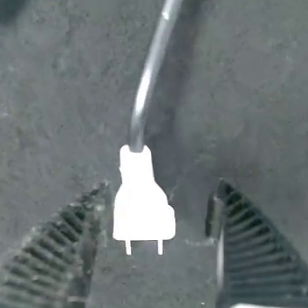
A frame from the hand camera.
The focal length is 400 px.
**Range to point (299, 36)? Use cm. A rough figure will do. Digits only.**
13

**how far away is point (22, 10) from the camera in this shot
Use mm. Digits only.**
124

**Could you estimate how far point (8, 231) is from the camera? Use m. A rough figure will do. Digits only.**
0.16

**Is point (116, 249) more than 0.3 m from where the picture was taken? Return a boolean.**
false

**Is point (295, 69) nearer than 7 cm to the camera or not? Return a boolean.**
false

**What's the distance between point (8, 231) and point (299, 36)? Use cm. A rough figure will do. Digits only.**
13

